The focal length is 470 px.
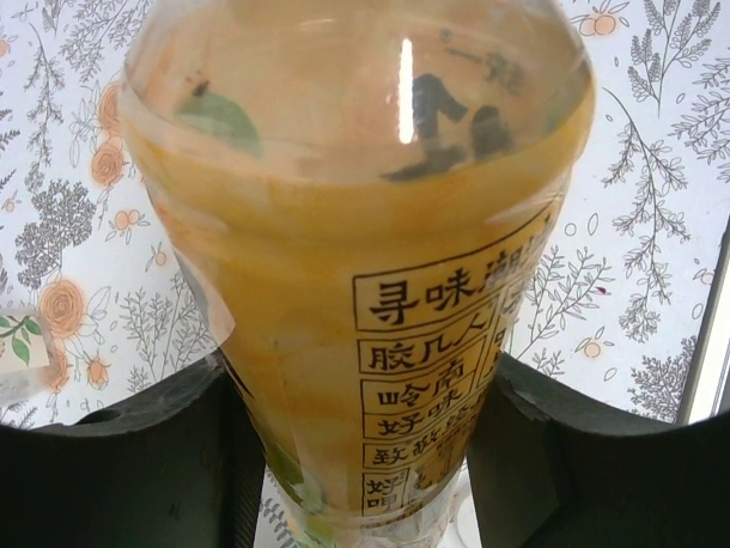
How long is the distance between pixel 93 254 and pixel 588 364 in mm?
318

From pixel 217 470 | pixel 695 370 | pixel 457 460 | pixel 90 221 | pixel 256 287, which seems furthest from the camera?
pixel 90 221

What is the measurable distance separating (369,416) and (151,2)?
0.355 meters

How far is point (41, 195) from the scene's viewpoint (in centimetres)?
33.5

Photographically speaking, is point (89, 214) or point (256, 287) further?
point (89, 214)

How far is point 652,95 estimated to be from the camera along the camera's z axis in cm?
23.8

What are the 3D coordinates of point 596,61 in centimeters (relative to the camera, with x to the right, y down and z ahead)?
(12.2, -11.2, 24.5)

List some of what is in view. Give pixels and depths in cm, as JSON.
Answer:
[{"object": "amber bottle", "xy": [365, 245], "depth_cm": 5.2}]

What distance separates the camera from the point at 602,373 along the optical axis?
0.777 ft

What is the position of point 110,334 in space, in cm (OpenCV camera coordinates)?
(-17.2, 4.1, 31.3)

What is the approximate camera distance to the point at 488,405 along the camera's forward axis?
0.097 m

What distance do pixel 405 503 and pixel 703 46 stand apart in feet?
0.862

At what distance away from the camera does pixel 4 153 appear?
1.138 ft

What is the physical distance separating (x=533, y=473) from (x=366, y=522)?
2.34 inches

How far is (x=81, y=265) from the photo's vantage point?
32.3 centimetres

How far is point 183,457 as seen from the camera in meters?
0.073

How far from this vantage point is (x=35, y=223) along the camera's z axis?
335mm

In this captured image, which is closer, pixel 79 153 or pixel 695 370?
pixel 695 370
